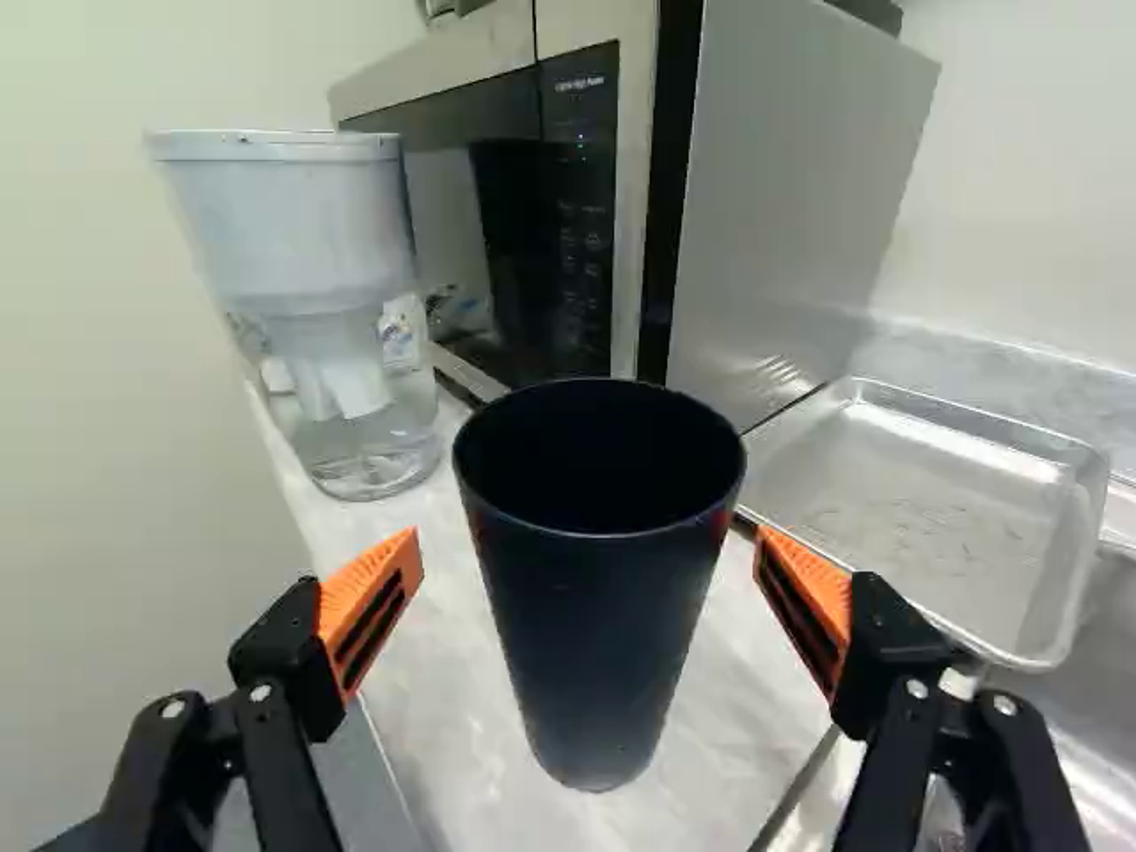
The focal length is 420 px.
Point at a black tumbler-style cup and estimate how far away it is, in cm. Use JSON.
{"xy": [597, 483], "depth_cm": 18.5}
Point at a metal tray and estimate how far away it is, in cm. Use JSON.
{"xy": [971, 506], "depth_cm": 33.2}
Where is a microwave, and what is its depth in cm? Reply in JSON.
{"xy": [657, 185], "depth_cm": 20.5}
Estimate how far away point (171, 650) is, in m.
0.69
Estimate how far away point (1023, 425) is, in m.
0.40
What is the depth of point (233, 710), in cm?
10.0
